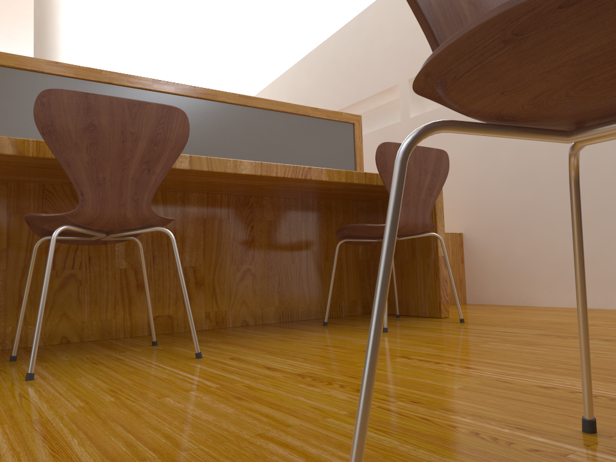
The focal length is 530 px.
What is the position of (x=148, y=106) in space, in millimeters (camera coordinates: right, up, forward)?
(-420, 328, 1408)

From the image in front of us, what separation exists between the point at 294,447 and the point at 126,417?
0.33 meters

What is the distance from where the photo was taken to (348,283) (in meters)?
2.59

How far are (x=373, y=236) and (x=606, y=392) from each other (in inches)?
50.8

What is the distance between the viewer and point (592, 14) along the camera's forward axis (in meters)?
0.33

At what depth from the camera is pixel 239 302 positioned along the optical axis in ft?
7.39

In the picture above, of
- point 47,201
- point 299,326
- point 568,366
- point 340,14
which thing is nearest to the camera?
point 568,366

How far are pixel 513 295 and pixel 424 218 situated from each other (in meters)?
1.10

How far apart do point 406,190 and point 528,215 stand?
3.70ft

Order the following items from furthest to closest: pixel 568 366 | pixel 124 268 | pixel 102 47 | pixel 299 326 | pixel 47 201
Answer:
pixel 102 47
pixel 299 326
pixel 124 268
pixel 47 201
pixel 568 366

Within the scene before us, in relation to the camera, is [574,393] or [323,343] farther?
[323,343]

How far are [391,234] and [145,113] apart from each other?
109 centimetres

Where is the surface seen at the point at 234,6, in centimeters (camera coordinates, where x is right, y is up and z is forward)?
(-78, 239, 570)

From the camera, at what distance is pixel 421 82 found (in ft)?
1.51

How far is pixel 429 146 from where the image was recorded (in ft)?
11.1

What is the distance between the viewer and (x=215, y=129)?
231 centimetres

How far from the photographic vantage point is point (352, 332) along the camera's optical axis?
189 centimetres

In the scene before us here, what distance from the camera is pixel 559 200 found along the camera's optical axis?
266 cm

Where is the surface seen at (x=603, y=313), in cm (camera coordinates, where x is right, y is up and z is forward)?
(125, -35, 226)

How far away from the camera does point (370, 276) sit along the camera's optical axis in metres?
2.67

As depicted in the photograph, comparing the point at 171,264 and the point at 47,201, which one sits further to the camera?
the point at 171,264

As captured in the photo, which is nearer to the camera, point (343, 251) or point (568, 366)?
point (568, 366)

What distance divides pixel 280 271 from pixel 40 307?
1.24m
